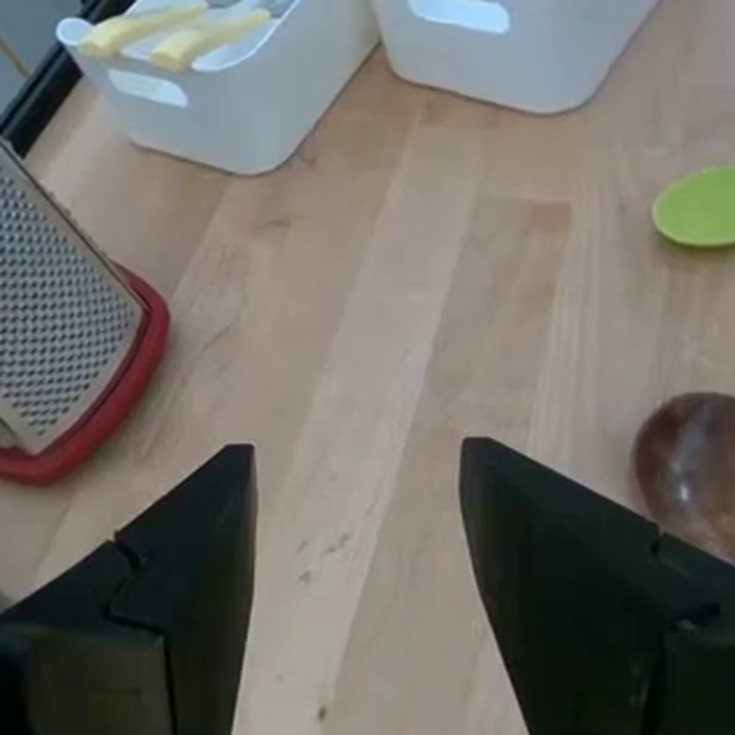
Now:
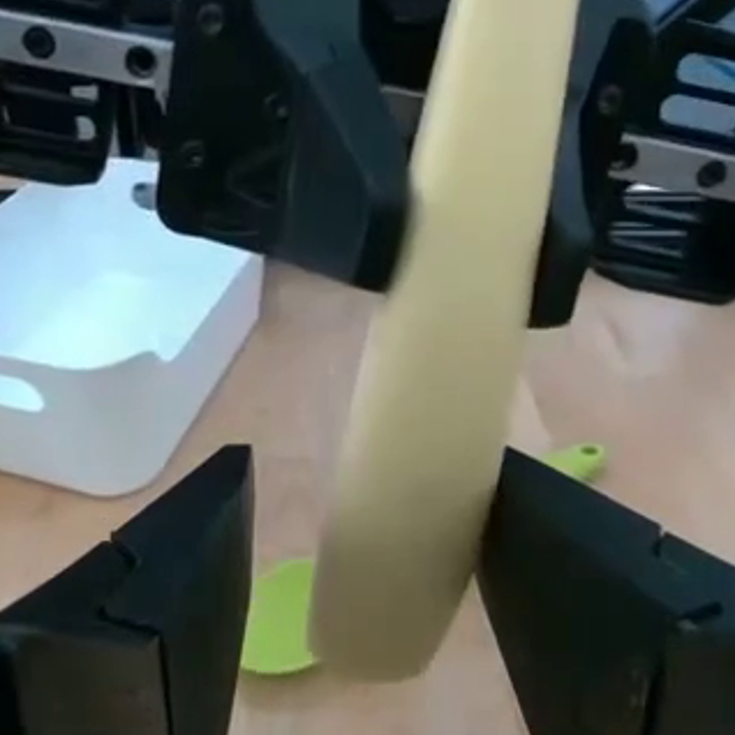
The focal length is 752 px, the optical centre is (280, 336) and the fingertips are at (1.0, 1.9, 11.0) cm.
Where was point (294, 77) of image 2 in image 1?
out of view
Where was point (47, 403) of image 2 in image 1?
[512, 24]
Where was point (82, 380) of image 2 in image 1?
[553, 0]
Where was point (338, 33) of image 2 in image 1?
out of view
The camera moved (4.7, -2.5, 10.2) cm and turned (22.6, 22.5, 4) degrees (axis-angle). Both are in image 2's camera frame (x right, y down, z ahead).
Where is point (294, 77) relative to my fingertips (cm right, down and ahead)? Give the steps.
Match in image 1: out of view, so can't triangulate
Depth by eye ≈ 10.1 cm
Right of the camera = (x − centre x) × depth ÷ focal length = (294 − 280) × 10.1 ÷ 752 = 0.2 cm
Down from the camera = (y − centre y) × depth ÷ focal length = (77 − 336) × 10.1 ÷ 752 = -3.5 cm
From the fingertips = (right, down, depth) − fingertips = (0.2, -3.5, 10.1) − (1.0, 1.9, 11.0) = (-0.8, -5.4, -0.9) cm
If I closed now, would that point be between the fingertips? no
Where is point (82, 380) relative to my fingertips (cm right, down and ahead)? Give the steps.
Match in image 1: (553, 0)
Lens distortion: small
Corrected for the turn = (553, 0) rotated by (-22.6, -22.5, -4) degrees = (223, 322)
Disparity in x = 223 − 82 = 141 px
Pixels from centre = 223 − 280 = -57 px
Depth = (focal length × move right − pixels from centre × move ahead) ÷ disparity = (752 × 4.7 − (-57) × 10.2) ÷ 141 = (3534.4 − (-581.4)) ÷ 141 = 4115.8 ÷ 141 = 29.2 cm
Right of the camera = (x − centre x) × depth ÷ focal length = (82 − 280) × 29.2 ÷ 752 = -7.7 cm
Down from the camera = (y − centre y) × depth ÷ focal length = (380 − 336) × 29.2 ÷ 752 = 1.7 cm
From the fingertips = (right, down, depth) − fingertips = (-7.7, 1.7, 29.2) − (1.0, 1.9, 11.0) = (-8.7, -0.2, 18.2) cm
If I closed now, would that point be between the fingertips? no
